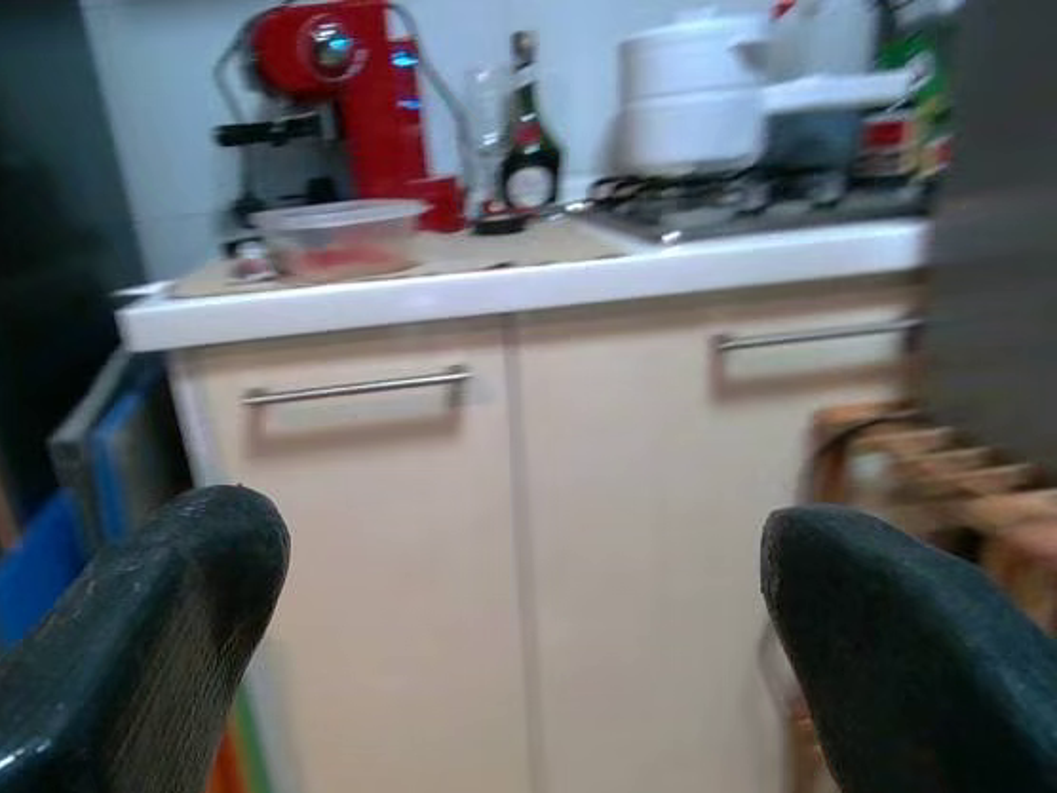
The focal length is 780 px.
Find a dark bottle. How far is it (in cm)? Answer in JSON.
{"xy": [531, 170], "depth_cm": 107.2}
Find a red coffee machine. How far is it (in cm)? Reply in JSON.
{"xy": [316, 52], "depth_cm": 92.4}
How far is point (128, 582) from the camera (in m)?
0.07
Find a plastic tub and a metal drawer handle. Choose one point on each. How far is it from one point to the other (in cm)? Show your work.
Plastic tub: at (354, 238), depth ~ 70.4 cm
Metal drawer handle: at (455, 375), depth ~ 72.0 cm
Offset across the image ~ 15.3 cm
Depth offset = 72.0 - 70.4 = 1.6 cm
Straight-line distance = sqrt(offset across the image**2 + depth offset**2) = sqrt(15.3**2 + 1.6**2) = 15.4 cm
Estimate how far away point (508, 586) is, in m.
0.83
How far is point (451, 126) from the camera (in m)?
1.14
